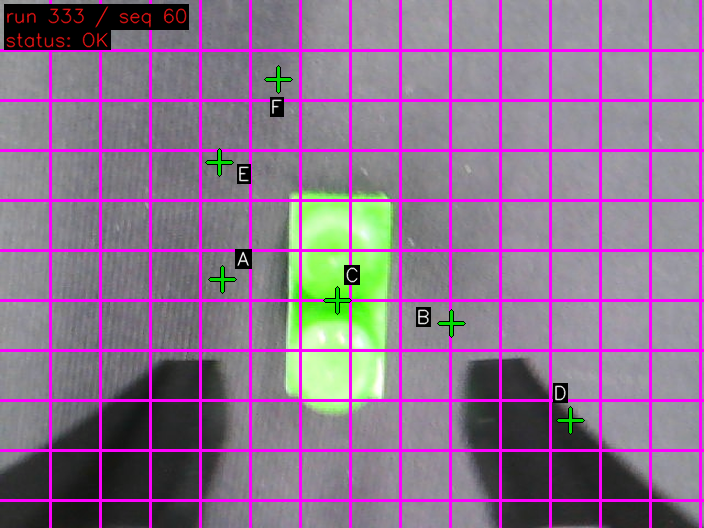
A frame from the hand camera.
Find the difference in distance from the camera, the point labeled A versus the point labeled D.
0.103 meters
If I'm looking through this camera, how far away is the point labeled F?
0.179 meters
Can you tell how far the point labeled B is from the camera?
0.190 meters
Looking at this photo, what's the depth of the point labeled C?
0.156 meters
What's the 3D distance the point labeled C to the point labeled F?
0.076 meters
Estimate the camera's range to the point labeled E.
0.185 meters
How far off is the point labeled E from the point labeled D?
0.137 meters
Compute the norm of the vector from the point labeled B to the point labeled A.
0.081 meters
